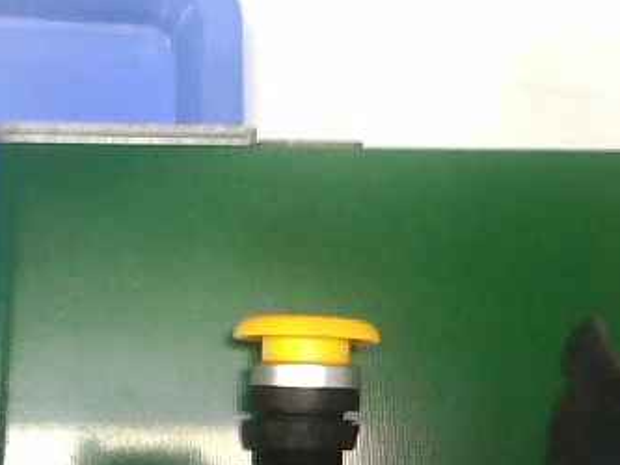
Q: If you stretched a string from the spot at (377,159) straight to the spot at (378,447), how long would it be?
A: Roughly 8.4 cm.
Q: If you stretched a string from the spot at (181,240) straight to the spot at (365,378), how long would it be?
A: Roughly 6.5 cm.
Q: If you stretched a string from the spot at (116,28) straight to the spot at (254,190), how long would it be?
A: Roughly 11.5 cm.
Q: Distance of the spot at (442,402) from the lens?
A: Roughly 26.0 cm.
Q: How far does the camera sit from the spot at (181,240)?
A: Roughly 26.0 cm.
